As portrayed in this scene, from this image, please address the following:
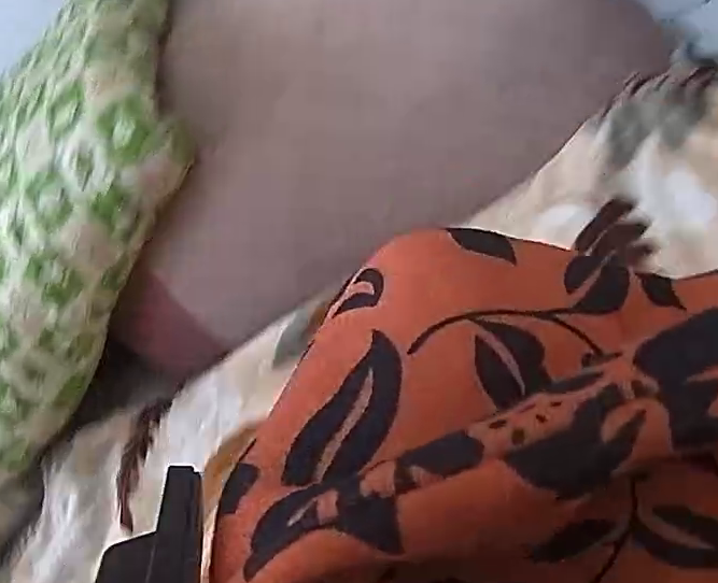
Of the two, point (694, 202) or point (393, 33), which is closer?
point (694, 202)

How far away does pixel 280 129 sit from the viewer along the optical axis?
0.48 m

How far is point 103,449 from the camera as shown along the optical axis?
0.54m

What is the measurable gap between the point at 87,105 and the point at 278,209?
6.44 inches

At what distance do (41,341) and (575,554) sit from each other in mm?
471

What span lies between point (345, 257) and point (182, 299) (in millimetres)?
143

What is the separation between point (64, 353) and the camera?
488mm

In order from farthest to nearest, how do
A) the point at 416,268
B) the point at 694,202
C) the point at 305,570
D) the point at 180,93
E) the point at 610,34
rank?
the point at 180,93 > the point at 610,34 > the point at 694,202 > the point at 416,268 > the point at 305,570

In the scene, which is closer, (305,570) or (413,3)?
(305,570)

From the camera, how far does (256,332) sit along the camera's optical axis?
1.805 feet

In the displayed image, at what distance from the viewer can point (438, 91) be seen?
466 mm

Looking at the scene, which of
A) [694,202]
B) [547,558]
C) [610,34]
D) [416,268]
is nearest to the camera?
[547,558]

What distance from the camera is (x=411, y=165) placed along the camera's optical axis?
48.7 centimetres

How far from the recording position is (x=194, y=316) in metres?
0.55

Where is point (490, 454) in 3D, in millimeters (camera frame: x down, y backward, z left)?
(19, -76, -16)

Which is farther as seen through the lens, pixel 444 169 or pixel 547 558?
pixel 444 169

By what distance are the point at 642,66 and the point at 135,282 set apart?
444mm

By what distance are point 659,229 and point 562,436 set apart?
0.33 m

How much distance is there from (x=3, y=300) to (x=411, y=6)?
380 mm

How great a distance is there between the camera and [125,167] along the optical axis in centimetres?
42.8

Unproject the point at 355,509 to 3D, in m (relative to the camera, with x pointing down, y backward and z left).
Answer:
(0.025, -0.075, 0.000)

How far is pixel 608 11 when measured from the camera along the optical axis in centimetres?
42.6

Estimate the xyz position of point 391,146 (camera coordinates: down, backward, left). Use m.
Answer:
(-0.106, -0.482, -0.026)
